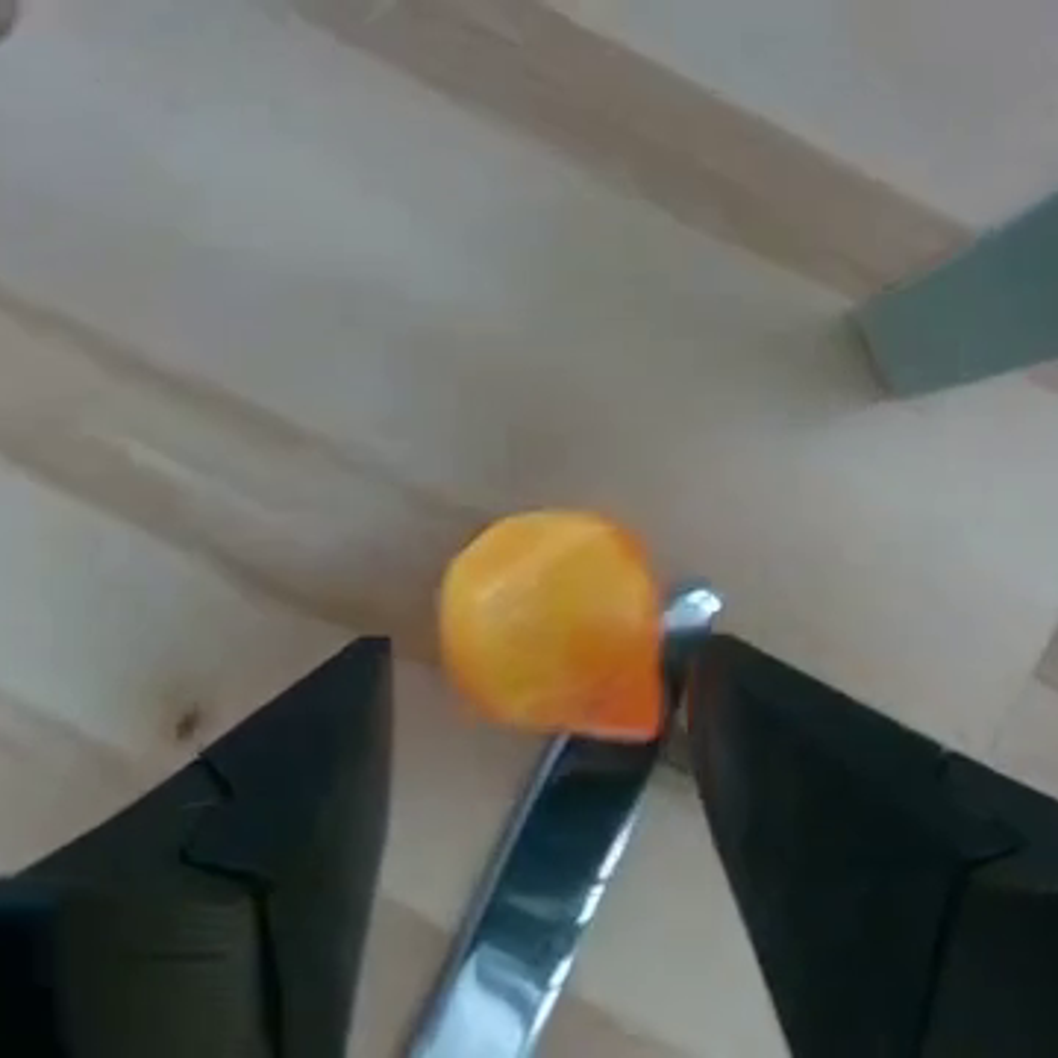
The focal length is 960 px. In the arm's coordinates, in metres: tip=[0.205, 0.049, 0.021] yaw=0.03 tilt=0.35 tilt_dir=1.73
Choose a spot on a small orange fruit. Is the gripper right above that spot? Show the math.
Small orange fruit: pixel (545, 612)
Spot straight below the gripper: (560, 672)
Error right in the picture ≈ -0.002 m
Error up in the picture ≈ 0.007 m
Picture right, in the arm's axes = (cos(yaw), sin(yaw)) = (cos(0.03), sin(0.03)) = (1.000, 0.030)
Picture up, in the arm's axes = (-sin(yaw), cos(yaw)) = (-0.030, 1.000)
Move = error right × picture right + error up × picture up = -0.002 × (1.000, 0.030) + 0.007 × (-0.030, 1.000) = (-0.002, 0.007) m
Target = tip + move = (0.205, 0.049) + (-0.002, 0.007) = (0.203, 0.056) m
Length of the move = √((-0.002)² + 0.007²) = 0.007 m
Lined up (within 0.02 m)? 0.007 < 0.02, so yes
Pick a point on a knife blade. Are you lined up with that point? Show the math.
Knife blade: pixel (559, 839)
Spot straight below the gripper: (560, 672)
Error right in the picture ≈ 0.000 m
Error up in the picture ≈ -0.028 m
Picture right, in the arm's axes = (cos(yaw), sin(yaw)) = (cos(0.03), sin(0.03)) = (1.000, 0.030)
Picture up, in the arm's axes = (-sin(yaw), cos(yaw)) = (-0.030, 1.000)
Move = error right × picture right + error up × picture up = 0.000 × (1.000, 0.030) + (-0.028) × (-0.030, 1.000) = (0.001, -0.028) m
Target = tip + move = (0.205, 0.049) + (0.001, -0.028) = (0.206, 0.021) m
Length of the move = √(0.001² + (-0.028)²) = 0.028 m
Lined up (within 0.02 m)? 0.028 ≥ 0.02, so no
